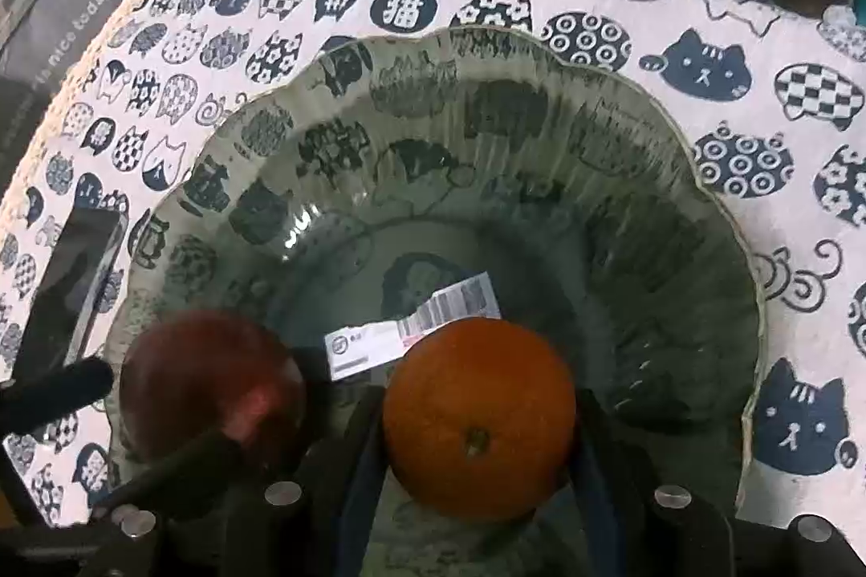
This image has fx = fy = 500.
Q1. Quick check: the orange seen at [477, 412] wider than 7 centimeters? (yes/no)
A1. No.

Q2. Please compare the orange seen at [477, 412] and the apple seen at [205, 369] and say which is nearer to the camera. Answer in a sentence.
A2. Between the orange seen at [477, 412] and the apple seen at [205, 369], the one more in the foreground is the orange.

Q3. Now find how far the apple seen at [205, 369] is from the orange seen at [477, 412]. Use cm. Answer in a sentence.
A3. The actual distance between the orange seen at [477, 412] and the apple seen at [205, 369] is close to 11.0 centimeters.

